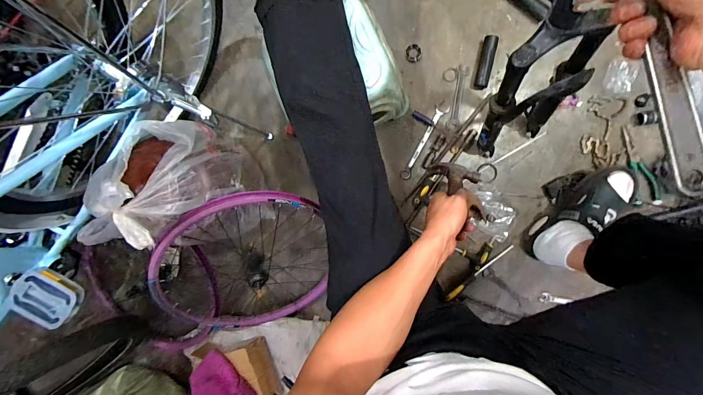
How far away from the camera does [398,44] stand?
828 mm

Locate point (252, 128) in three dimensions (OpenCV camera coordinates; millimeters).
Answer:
(-255, -178, 847)

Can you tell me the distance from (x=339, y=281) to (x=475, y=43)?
66.4 cm

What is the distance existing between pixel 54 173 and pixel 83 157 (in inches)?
3.42

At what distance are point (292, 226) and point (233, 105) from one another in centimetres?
34.9

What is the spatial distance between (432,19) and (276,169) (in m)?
0.540

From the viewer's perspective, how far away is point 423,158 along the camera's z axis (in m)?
0.826

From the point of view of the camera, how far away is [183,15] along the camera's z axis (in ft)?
2.658

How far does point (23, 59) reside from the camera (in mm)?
605

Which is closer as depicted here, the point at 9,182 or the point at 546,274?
the point at 9,182

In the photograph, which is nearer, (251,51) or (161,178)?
(161,178)

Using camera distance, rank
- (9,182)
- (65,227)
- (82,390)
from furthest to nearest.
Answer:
(82,390) > (65,227) > (9,182)

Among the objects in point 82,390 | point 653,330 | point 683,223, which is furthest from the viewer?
point 82,390

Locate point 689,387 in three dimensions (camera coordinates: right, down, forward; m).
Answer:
(0.395, 0.222, 0.384)

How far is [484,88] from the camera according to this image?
0.799 m

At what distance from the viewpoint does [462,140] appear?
817 mm

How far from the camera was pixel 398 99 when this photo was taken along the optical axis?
0.697 meters

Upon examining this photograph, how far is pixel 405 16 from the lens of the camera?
0.807m

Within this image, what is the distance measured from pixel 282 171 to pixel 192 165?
0.308m

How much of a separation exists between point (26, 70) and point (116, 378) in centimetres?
76.8

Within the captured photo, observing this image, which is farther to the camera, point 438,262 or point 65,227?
point 65,227

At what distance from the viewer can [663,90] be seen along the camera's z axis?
0.290 metres

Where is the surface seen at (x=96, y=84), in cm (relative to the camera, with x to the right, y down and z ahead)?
(-45.5, -20.2, 58.8)
